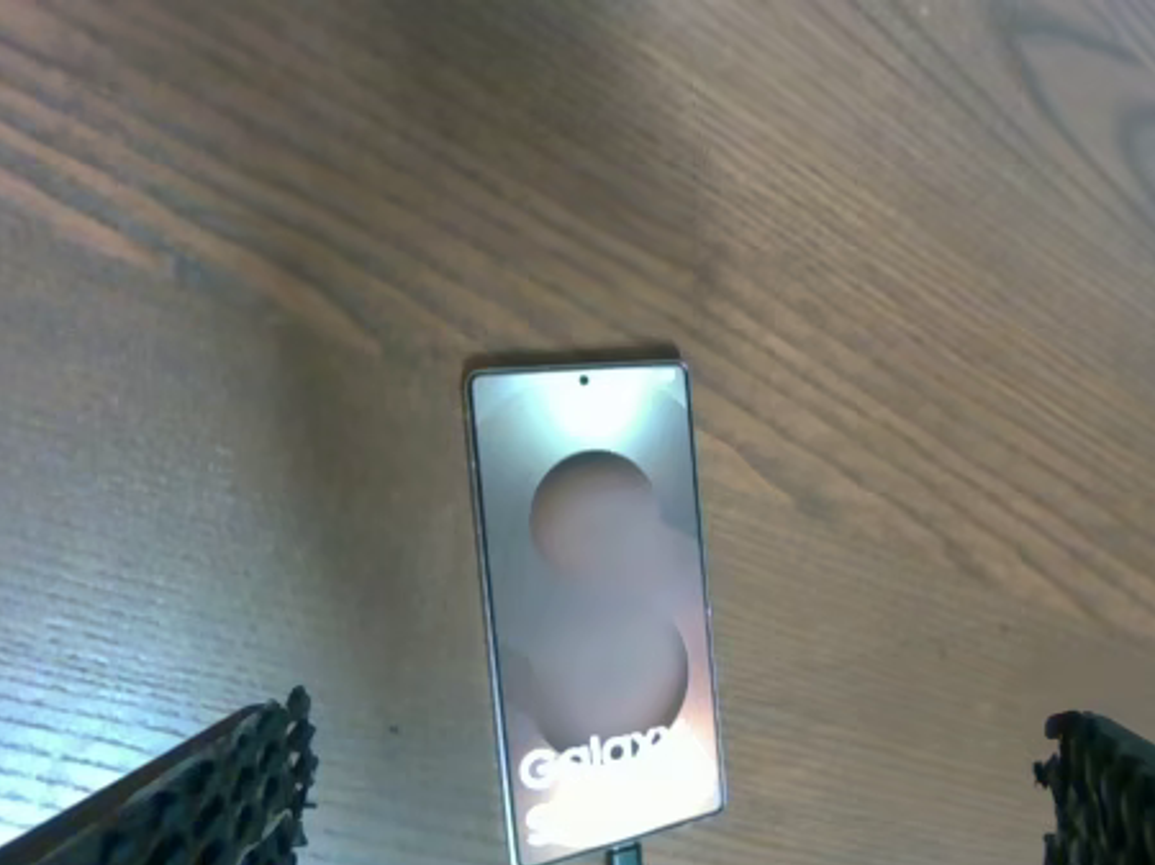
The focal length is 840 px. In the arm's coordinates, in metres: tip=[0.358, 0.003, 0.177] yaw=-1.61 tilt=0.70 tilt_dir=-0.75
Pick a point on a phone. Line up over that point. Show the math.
Phone: pixel (581, 427)
Spot straight below the gripper: (404, 596)
Offset right in the picture ≈ 0.052 m
Offset up in the picture ≈ 0.055 m
Picture right, in the arm's axes = (cos(yaw), sin(yaw)) = (cos(-1.61), sin(-1.61)) = (-0.039, -0.999)
Picture up, in the arm's axes = (-sin(yaw), cos(yaw)) = (0.999, -0.039)
Move = offset right × picture right + offset up × picture up = 0.052 × (-0.039, -0.999) + 0.055 × (0.999, -0.039) = (0.053, -0.054) m
Target = tip + move = (0.358, 0.003) + (0.053, -0.054) = (0.411, -0.051) m
Distance to move = √(0.053² + (-0.054)²) = 0.076 m
Lined up already (within 0.02 m)? 0.076 ≥ 0.02, so no
